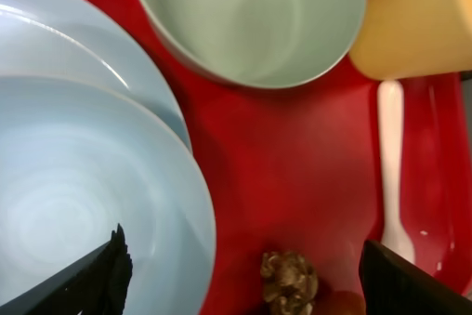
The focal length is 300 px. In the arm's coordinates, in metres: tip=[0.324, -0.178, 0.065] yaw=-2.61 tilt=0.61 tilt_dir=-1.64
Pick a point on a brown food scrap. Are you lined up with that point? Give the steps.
Brown food scrap: pixel (287, 272)
Where the gripper would land if lowered vertically: (208, 226)
Offset right in the picture ≈ 0.050 m
Offset up in the picture ≈ -0.032 m
Picture right, in the arm's axes = (cos(yaw), sin(yaw)) = (cos(-2.61), sin(-2.61)) = (-0.862, -0.507)
Picture up, in the arm's axes = (-sin(yaw), cos(yaw)) = (0.507, -0.862)
Move = offset right × picture right + offset up × picture up = 0.050 × (-0.862, -0.507) + (-0.032) × (0.507, -0.862) = (-0.059, 0.002) m
New position = tip + move = (0.324, -0.178) + (-0.059, 0.002) = (0.265, -0.176) m
Distance to move = √((-0.059)² + 0.002²) = 0.059 m
Lined up (within 0.02 m)? 0.059 ≥ 0.02, so no
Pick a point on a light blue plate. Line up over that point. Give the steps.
Light blue plate: pixel (71, 164)
Where the gripper would land if lowered vertically: (208, 226)
Offset right in the picture ≈ -0.060 m
Offset up in the picture ≈ 0.027 m
Picture right, in the arm's axes = (cos(yaw), sin(yaw)) = (cos(-2.61), sin(-2.61)) = (-0.862, -0.507)
Picture up, in the arm's axes = (-sin(yaw), cos(yaw)) = (0.507, -0.862)
Move = offset right × picture right + offset up × picture up = -0.060 × (-0.862, -0.507) + 0.027 × (0.507, -0.862) = (0.065, 0.007) m
New position = tip + move = (0.324, -0.178) + (0.065, 0.007) = (0.389, -0.171) m
Distance to move = √(0.065² + 0.007²) = 0.065 m
Lined up already (within 0.02 m)? 0.065 ≥ 0.02, so no
